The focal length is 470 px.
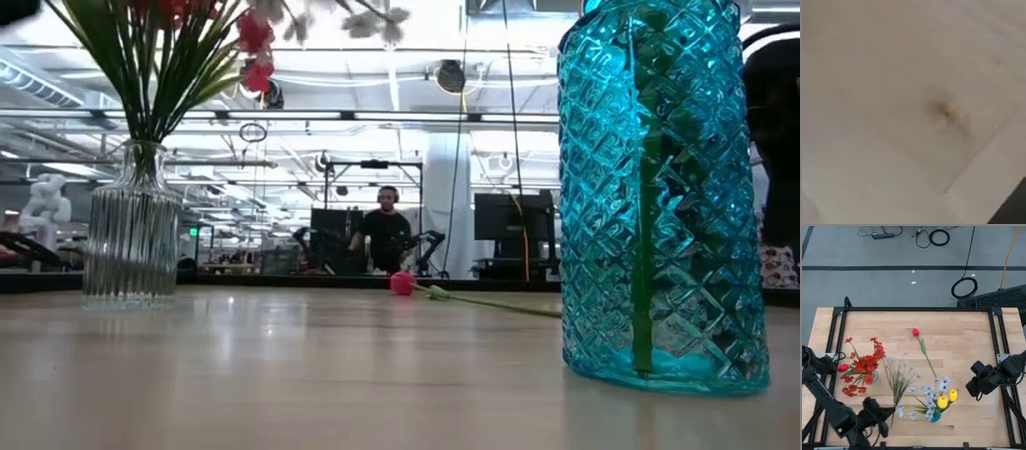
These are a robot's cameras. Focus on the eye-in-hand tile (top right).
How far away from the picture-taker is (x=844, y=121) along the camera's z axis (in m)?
0.204

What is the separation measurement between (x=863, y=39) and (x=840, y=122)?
0.120 ft

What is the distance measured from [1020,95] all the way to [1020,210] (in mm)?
88

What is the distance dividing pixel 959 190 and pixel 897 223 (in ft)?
0.103

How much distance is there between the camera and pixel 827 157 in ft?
0.686

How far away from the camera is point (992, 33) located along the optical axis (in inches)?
6.64

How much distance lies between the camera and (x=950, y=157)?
0.584 feet

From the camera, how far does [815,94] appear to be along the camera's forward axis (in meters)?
0.212

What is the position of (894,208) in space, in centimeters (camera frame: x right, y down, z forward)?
(-0.7, 3.9, 19.1)

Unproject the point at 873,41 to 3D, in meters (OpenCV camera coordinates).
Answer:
(-0.016, -0.029, 0.196)

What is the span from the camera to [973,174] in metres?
0.173

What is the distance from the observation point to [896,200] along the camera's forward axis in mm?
191

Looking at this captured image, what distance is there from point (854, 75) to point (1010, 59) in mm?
69

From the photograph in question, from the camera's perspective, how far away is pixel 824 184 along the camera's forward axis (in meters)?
0.210

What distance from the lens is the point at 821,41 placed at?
0.690ft

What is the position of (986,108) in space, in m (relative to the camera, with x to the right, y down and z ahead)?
(0.027, -0.001, 0.170)

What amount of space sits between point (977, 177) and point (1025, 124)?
0.090 feet
